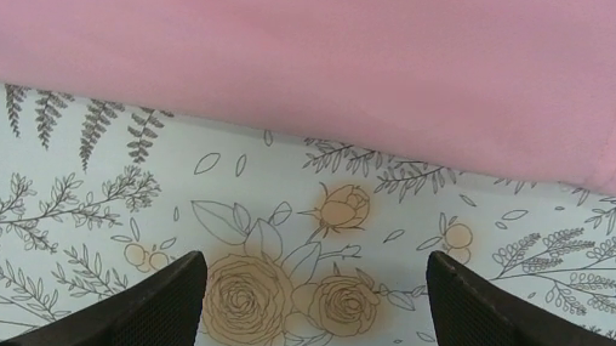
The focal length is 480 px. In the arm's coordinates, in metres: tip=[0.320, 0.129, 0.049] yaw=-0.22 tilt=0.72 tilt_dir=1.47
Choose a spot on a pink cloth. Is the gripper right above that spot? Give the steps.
Pink cloth: pixel (514, 41)
Spot straight below the gripper: (326, 236)
Gap right in the picture ≈ 0.066 m
Gap up in the picture ≈ 0.072 m
Picture right, in the arm's axes = (cos(yaw), sin(yaw)) = (cos(-0.22), sin(-0.22)) = (0.976, -0.218)
Picture up, in the arm's axes = (-sin(yaw), cos(yaw)) = (0.218, 0.976)
Move = gap right * picture right + gap up * picture up = 0.066 * (0.976, -0.218) + 0.072 * (0.218, 0.976) = (0.080, 0.056) m
Target = tip + move = (0.320, 0.129) + (0.080, 0.056) = (0.400, 0.185) m
Distance to move = sqrt(0.080^2 + 0.056^2) = 0.098 m
Lined up (within 0.02 m)? 0.098 >= 0.02, so no
